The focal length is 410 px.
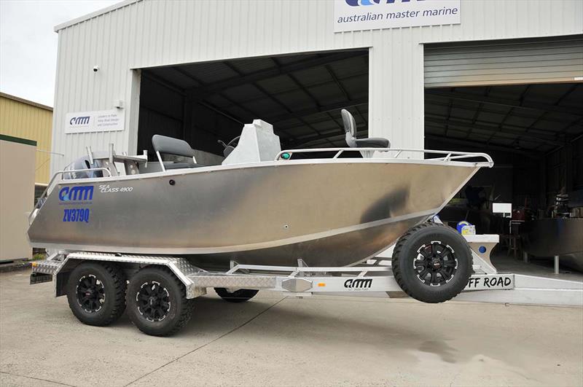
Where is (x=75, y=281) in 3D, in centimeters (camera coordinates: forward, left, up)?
(485, 256, -105)

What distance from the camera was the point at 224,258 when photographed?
443cm

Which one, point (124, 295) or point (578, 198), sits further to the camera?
point (578, 198)

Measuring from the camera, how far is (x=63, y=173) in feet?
17.5

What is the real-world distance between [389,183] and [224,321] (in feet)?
9.33

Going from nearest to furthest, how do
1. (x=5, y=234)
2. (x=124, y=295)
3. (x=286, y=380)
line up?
(x=286, y=380) < (x=124, y=295) < (x=5, y=234)

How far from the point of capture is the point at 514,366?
384 centimetres

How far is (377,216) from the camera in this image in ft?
12.5

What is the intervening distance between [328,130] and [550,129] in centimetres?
933

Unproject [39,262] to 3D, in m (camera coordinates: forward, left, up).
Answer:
(5.34, 3.29, -0.89)

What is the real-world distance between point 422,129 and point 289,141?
43.6 feet

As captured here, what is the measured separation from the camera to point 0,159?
905cm

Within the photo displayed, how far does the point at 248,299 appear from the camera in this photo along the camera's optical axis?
6.11 meters

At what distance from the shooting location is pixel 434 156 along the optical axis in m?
23.8

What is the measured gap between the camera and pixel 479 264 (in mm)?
3949

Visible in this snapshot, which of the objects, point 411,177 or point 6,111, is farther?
point 6,111

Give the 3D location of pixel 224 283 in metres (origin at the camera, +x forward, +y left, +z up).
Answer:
(4.18, 0.68, -0.92)

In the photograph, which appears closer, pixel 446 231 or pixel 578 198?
pixel 446 231

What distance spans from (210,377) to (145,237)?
1.80 metres

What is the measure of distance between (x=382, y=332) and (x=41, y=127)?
19.3 meters

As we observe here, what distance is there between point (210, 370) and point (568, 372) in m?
3.22

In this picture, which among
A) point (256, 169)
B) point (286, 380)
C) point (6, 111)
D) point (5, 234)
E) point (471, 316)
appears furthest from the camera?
point (6, 111)

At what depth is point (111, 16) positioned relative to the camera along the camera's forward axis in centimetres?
896
